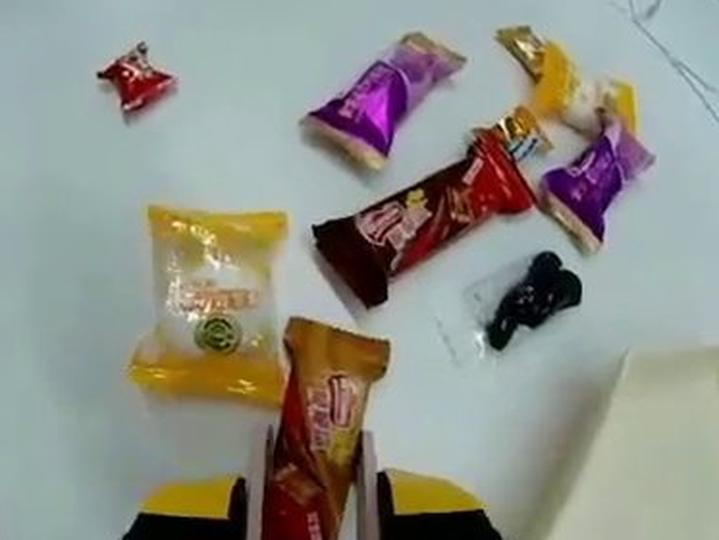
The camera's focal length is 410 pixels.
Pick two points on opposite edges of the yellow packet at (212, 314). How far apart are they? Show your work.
Actual size ≈ 6.7 cm
Edge pixels: (204, 396), (224, 212)
Size in the image = √((224 - 204)² + (396 - 212)²) = 185 px
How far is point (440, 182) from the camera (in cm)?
15.1
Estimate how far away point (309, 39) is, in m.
0.191
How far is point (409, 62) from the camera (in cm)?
16.9
